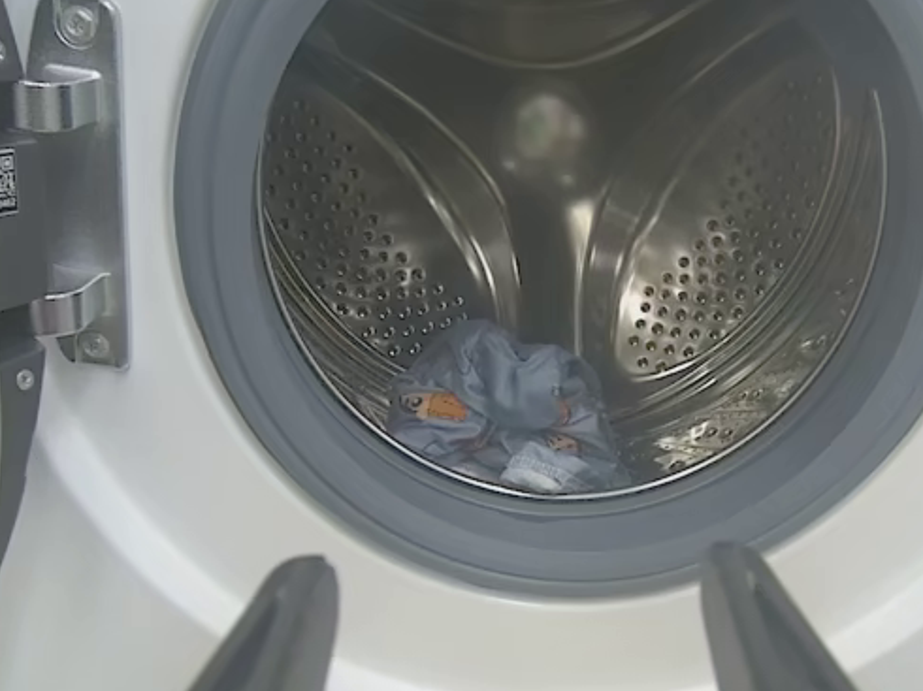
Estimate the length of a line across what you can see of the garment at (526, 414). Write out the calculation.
Actual size ~ 14.5 cm
Edges: (403, 374), (614, 444)
Apparent size = sqrt((614 - 403)**2 + (444 - 374)**2) = 222 px
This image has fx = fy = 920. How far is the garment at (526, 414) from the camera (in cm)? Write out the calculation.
Depth = focal length * actual size / apparent size = 920 * 14.5 / 222 = 60.1 cm
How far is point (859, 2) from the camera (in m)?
0.341
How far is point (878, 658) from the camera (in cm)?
46.1
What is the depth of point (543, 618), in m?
0.462
